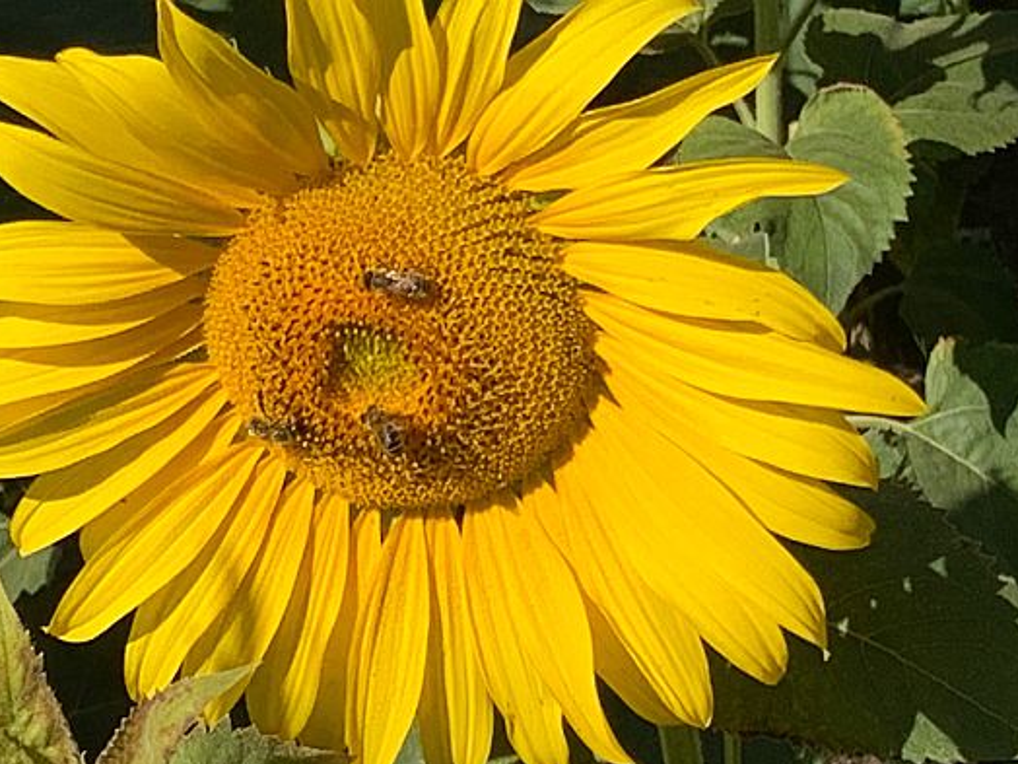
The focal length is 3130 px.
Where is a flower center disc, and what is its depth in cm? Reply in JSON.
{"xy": [403, 335], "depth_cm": 58.8}
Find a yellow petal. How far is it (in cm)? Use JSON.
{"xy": [746, 360], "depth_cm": 56.6}
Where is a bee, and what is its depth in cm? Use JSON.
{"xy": [399, 282], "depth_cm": 57.5}
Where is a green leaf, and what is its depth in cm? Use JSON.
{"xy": [984, 451], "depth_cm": 70.4}
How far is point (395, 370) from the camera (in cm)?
59.5
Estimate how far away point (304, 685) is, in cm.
60.4
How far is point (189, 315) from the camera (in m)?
0.610
